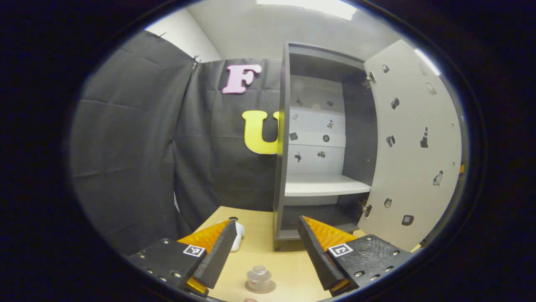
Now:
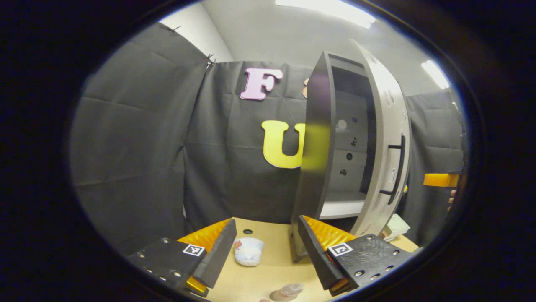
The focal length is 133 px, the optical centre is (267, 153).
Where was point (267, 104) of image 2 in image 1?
[247, 96]
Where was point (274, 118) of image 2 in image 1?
[254, 109]
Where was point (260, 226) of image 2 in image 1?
[244, 213]
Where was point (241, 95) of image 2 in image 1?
[223, 90]
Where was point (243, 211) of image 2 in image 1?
[227, 197]
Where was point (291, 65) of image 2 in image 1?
[270, 59]
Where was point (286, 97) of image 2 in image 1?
[265, 89]
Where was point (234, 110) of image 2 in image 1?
[217, 104]
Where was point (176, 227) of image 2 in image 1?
[167, 215]
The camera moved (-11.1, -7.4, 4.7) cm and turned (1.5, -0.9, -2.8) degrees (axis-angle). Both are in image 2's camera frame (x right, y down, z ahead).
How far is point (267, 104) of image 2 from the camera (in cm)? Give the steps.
Same point in image 1: (247, 96)
Lens distortion: too large to triangulate
Depth by eye ~ 85.5 cm
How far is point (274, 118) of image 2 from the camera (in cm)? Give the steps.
Same point in image 1: (254, 109)
Lens distortion: too large to triangulate
Depth by eye ~ 84.3 cm
